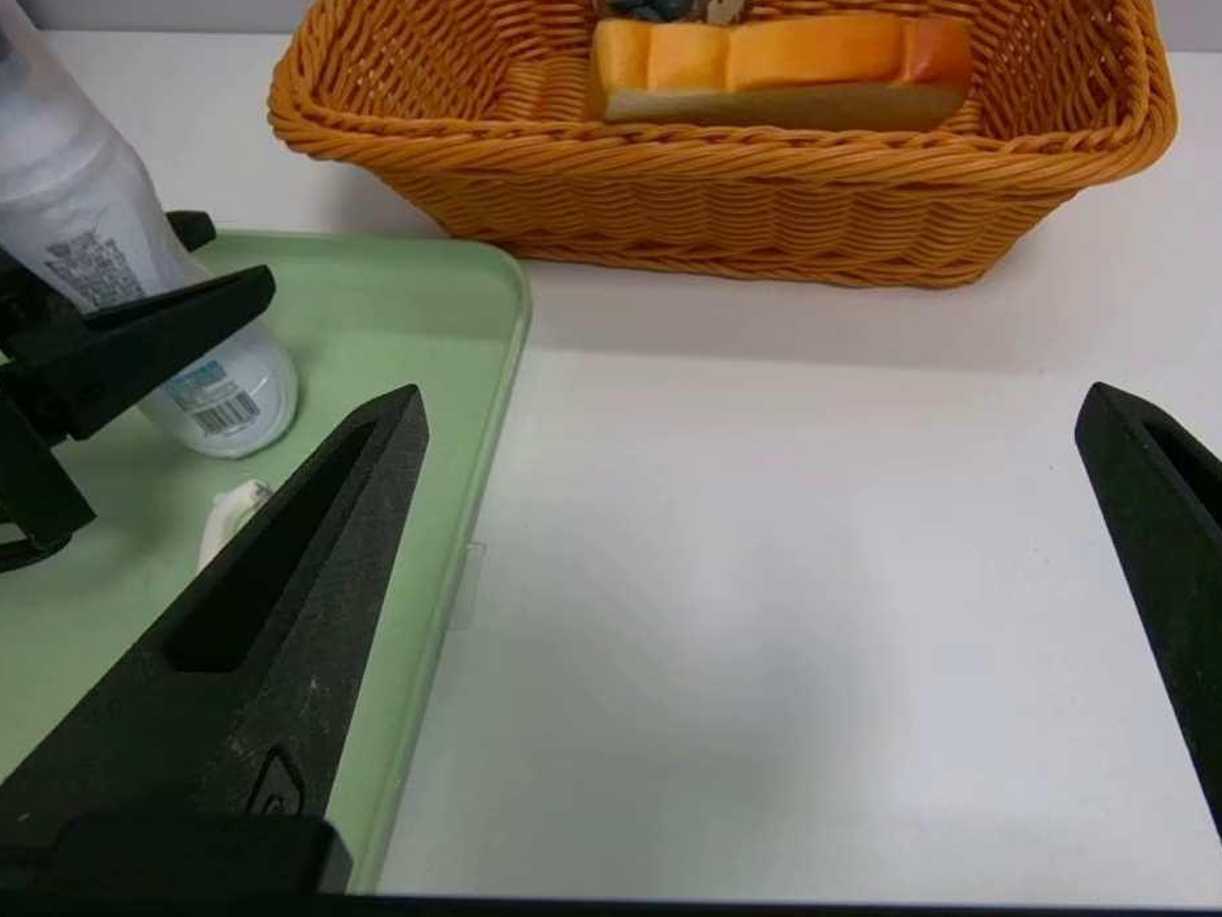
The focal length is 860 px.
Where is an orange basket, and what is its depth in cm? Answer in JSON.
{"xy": [432, 70], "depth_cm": 36.9}
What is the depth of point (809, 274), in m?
0.338
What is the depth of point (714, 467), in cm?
30.1
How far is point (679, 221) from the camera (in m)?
0.312
